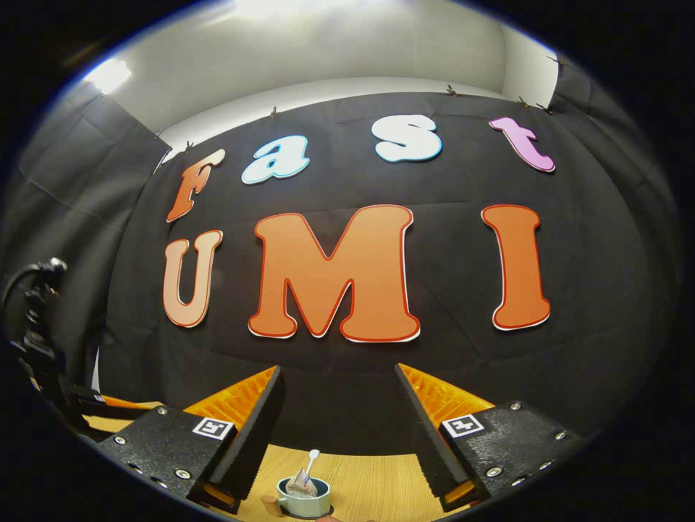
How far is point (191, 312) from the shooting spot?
52.1cm

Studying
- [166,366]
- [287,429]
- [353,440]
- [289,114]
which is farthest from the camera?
[289,114]

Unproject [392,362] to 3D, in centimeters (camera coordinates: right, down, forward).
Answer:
(8.3, 20.7, 38.0)

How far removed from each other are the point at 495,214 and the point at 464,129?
1.159 ft

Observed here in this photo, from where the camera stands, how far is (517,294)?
0.35 meters

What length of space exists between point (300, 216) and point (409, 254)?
0.26m

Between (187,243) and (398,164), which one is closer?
(398,164)

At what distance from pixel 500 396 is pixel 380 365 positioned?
0.27 metres

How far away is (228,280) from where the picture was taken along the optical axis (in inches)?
20.10

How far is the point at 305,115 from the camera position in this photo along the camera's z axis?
0.74m

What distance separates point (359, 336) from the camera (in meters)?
0.40

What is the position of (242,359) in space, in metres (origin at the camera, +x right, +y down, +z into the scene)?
(-0.237, 0.255, 0.446)

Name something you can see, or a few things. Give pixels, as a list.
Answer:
- toothpaste [300,483]

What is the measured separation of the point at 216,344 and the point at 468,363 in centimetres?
56.2

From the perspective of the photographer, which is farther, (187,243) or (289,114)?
(289,114)

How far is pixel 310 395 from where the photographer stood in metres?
0.39

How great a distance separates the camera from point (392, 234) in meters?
0.45

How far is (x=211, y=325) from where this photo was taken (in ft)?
1.61
